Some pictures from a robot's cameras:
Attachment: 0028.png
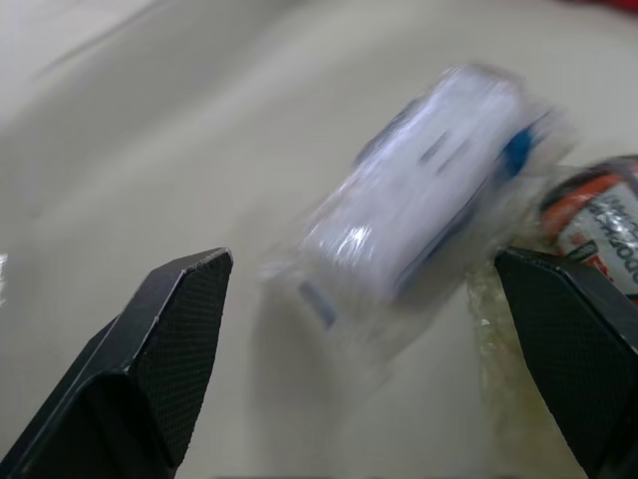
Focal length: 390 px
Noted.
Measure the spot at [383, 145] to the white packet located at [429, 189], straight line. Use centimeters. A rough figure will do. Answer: 2 centimetres
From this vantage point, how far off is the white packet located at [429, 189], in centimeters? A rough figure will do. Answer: 9 centimetres
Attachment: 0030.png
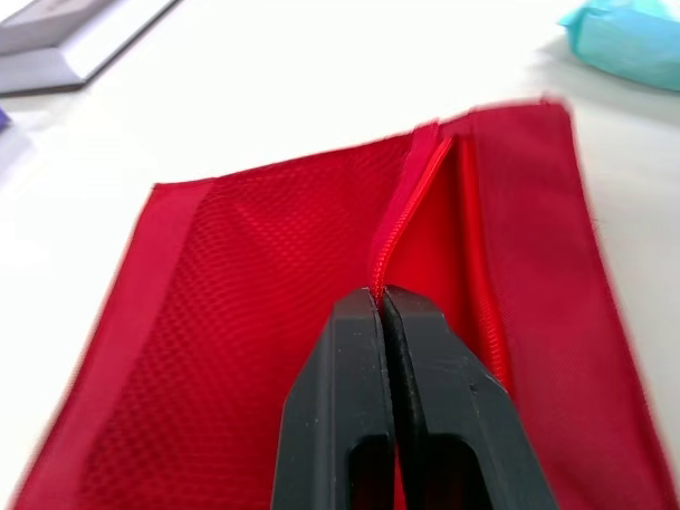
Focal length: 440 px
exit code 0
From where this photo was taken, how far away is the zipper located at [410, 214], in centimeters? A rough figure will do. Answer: 12 centimetres
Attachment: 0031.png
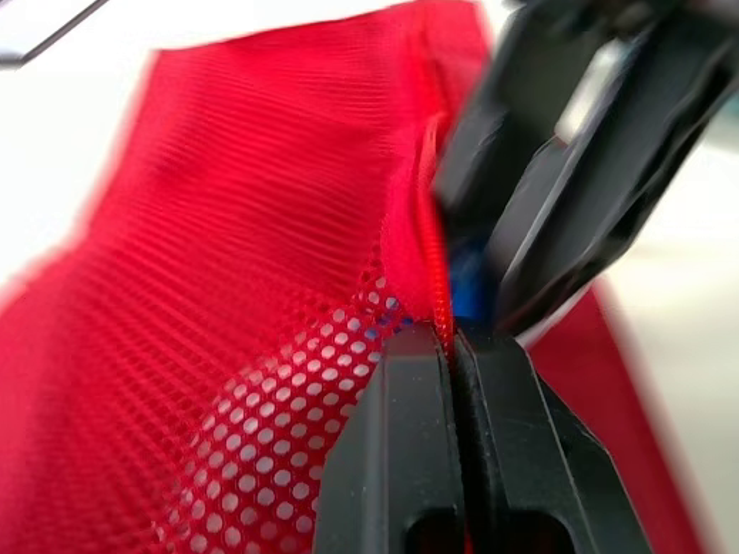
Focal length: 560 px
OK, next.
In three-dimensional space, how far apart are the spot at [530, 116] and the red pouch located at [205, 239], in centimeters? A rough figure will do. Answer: 10 centimetres
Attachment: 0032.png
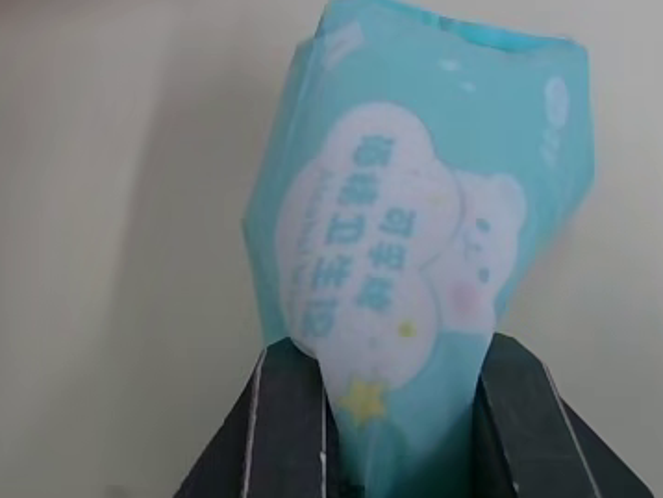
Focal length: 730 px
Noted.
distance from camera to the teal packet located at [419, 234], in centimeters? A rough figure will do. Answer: 8 centimetres
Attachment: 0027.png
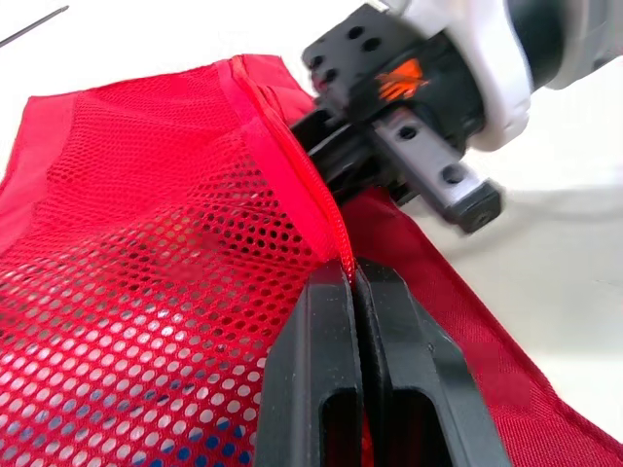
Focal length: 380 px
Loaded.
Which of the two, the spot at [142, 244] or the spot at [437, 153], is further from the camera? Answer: The spot at [142, 244]
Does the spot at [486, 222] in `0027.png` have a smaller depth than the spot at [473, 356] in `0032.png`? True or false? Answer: False
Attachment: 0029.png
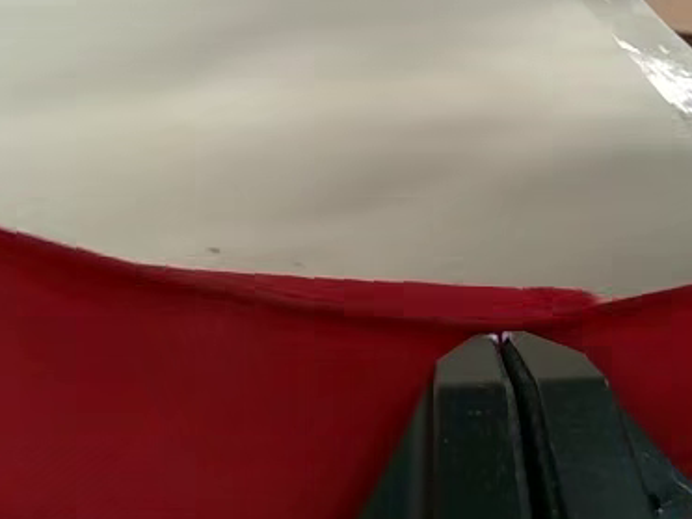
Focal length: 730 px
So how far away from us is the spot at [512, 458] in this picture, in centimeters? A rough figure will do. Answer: 6 centimetres
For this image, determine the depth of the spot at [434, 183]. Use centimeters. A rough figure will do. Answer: 16 centimetres
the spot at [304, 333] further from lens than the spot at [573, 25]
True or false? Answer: False
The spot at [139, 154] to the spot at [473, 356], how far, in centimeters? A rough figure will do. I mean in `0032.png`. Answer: 9 centimetres
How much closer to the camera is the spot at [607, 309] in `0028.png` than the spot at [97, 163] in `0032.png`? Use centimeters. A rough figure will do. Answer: 7 centimetres
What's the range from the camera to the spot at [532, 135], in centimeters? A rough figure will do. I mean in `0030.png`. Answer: 14 centimetres
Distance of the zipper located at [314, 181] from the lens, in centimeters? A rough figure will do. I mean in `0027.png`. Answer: 11 centimetres
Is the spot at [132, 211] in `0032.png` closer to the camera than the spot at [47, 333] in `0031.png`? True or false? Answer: True
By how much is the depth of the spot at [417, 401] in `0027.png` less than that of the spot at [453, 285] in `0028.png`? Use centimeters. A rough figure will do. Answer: 4 centimetres
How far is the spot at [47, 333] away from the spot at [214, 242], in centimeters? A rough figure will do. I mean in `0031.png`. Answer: 5 centimetres
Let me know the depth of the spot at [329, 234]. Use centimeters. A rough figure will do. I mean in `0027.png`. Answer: 11 centimetres
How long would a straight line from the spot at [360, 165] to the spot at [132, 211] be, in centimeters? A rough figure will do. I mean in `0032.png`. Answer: 6 centimetres
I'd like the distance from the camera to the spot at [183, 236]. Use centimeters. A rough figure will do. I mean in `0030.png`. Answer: 16 centimetres
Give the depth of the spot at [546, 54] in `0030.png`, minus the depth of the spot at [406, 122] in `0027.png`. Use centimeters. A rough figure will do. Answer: 11 centimetres
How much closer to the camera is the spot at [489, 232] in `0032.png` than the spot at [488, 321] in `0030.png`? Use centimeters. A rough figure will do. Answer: 3 centimetres
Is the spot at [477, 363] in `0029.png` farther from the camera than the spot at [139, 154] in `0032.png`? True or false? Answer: False
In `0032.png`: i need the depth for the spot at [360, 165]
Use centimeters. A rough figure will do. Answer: 8 centimetres
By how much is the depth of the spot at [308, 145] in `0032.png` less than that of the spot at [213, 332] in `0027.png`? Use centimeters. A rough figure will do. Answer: 3 centimetres
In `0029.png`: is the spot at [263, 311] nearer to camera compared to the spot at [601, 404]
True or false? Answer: False
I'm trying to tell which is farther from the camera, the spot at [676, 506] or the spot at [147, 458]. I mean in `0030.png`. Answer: The spot at [147, 458]
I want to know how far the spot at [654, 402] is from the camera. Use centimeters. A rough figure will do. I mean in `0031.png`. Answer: 12 centimetres
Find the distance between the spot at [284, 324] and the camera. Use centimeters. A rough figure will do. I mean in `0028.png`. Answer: 10 centimetres
